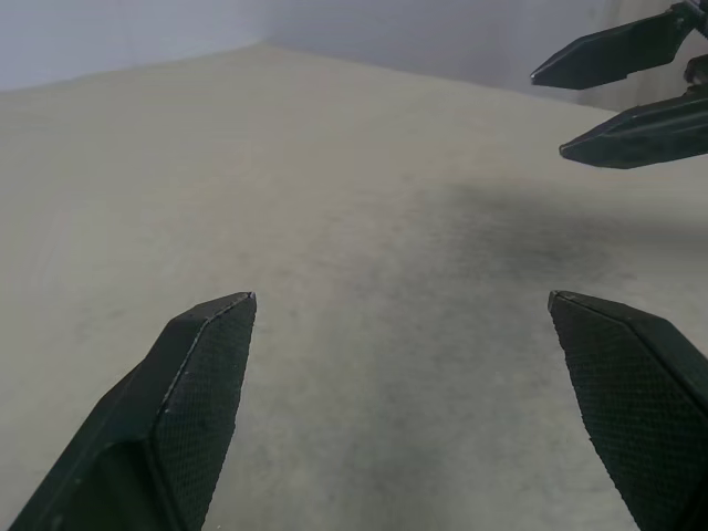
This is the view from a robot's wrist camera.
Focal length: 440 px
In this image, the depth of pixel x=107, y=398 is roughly 6cm.
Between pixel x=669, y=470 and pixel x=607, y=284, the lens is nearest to pixel x=669, y=470.
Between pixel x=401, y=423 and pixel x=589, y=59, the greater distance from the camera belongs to pixel x=589, y=59.
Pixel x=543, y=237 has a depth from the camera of 29cm.
